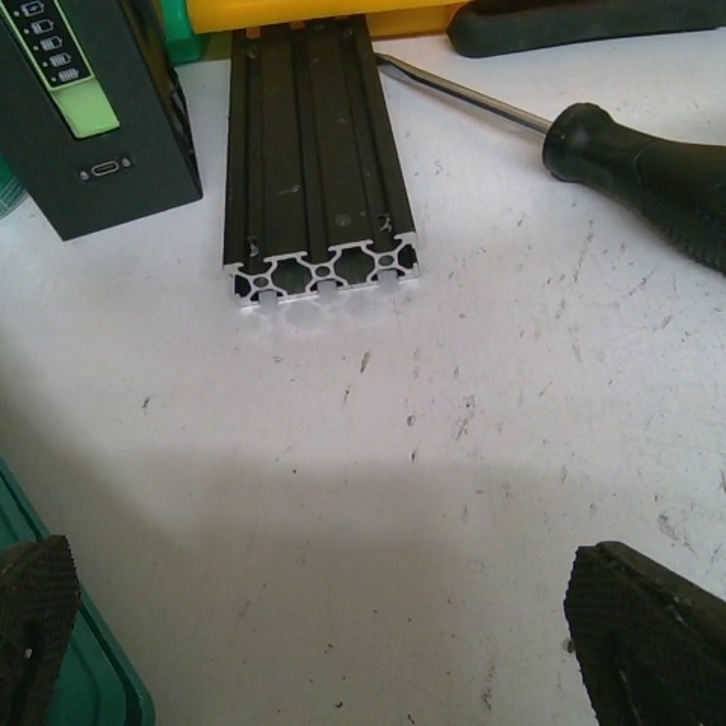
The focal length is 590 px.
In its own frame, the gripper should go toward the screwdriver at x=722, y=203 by 105 mm to the right and 45 mm up.
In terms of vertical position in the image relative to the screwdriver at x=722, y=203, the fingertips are further down.
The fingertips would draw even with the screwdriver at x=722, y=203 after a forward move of 89 mm.
